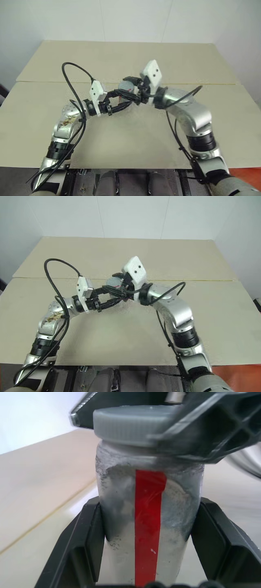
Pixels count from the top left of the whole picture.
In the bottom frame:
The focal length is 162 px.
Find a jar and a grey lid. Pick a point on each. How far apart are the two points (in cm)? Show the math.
Jar: pixel (149, 526), depth ≈ 7.1 cm
Grey lid: pixel (130, 426), depth ≈ 5.6 cm
Difference across the image ≈ 4.0 cm
Depth difference = 7.1 - 5.6 = 1.5 cm
Total distance = √(difference across the image² + depth difference²) = √(4.0² + 1.5²) = 4.3 cm
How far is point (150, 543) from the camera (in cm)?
7.6
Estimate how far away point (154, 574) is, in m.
0.09
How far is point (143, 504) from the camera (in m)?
0.07
